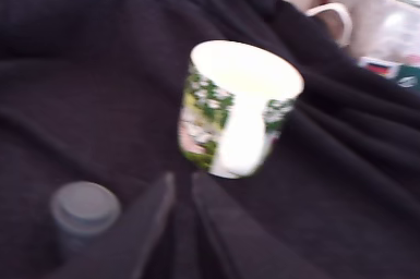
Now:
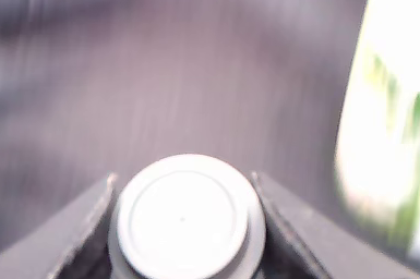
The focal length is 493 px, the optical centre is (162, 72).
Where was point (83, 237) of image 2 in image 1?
on the gripper
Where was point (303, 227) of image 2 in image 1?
on the gripper
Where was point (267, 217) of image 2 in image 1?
on the gripper
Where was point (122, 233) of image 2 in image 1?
moved
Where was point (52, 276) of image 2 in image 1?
on the gripper
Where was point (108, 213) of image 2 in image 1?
on the gripper
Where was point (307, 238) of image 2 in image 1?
on the gripper
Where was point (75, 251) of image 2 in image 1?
on the gripper
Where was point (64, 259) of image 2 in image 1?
on the gripper
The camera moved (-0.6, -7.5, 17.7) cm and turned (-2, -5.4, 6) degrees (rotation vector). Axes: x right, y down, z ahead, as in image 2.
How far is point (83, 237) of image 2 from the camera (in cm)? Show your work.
In image 1: it moves with the camera, so can't triangulate
Estimated depth ~ 9.8 cm
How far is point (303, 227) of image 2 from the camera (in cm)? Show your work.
In image 1: it moves with the camera, so can't triangulate
Estimated depth ~ 9.7 cm
